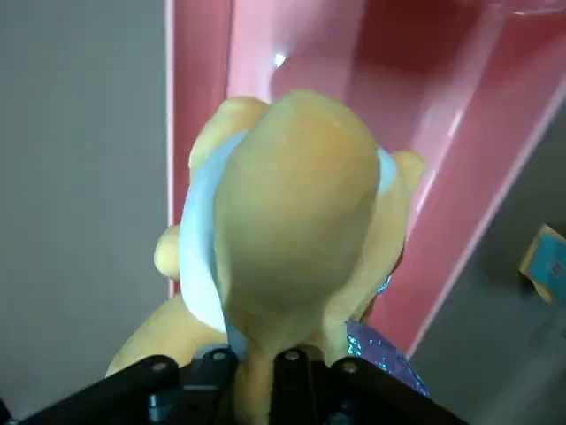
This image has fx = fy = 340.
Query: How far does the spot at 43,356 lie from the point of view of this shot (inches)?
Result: 23.4 inches, roughly.
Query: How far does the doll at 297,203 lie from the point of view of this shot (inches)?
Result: 3.9 inches, roughly.
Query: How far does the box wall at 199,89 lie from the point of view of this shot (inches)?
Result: 10.5 inches, roughly.
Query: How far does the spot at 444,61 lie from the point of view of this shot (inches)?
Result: 11.3 inches, roughly.
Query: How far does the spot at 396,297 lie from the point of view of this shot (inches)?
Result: 15.1 inches, roughly.
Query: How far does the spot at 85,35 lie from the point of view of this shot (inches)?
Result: 12.4 inches, roughly.
